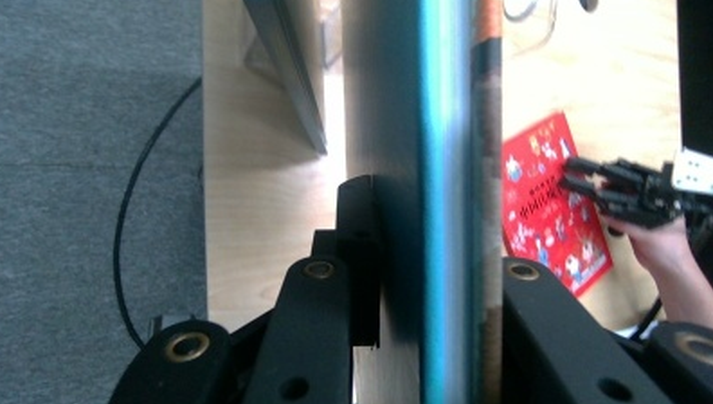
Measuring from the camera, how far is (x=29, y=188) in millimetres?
791

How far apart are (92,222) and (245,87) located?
68.8 cm

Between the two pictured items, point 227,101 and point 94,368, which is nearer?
point 227,101

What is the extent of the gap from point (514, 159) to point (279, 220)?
1.011ft

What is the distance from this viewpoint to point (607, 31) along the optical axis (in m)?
0.61

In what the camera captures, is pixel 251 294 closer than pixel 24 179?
Yes

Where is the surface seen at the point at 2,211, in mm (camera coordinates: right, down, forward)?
(-708, 20, 771)

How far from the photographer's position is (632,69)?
2.102 ft

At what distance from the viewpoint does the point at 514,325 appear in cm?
6.3

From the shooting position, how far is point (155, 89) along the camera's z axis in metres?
0.90

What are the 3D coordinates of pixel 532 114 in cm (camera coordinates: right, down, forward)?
(23.8, -11.9, 52.9)

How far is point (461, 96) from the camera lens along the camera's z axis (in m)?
0.05

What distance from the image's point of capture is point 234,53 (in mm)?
356

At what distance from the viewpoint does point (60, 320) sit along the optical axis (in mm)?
807

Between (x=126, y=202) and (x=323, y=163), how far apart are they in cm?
67.6

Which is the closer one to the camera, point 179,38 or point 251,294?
point 251,294

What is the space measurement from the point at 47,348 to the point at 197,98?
0.63 metres

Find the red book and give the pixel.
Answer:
[551, 211]
